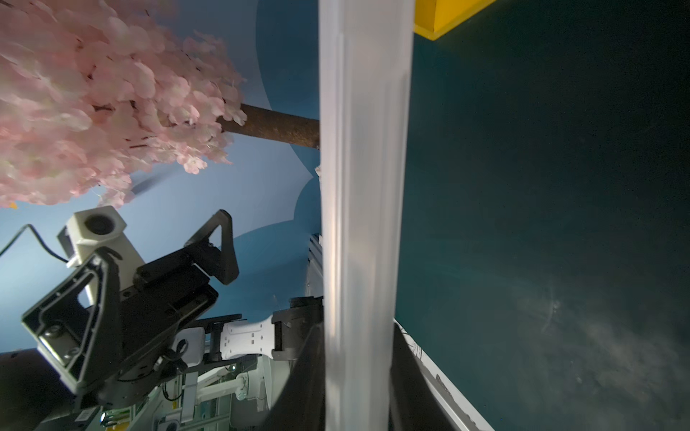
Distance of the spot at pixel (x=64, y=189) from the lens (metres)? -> 0.27
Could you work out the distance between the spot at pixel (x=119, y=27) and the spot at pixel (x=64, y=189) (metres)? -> 0.18
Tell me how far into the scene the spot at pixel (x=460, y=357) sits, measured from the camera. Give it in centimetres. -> 26
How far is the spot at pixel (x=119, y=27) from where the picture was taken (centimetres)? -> 27
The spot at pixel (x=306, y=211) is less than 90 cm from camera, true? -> yep
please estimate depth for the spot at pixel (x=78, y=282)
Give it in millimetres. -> 159
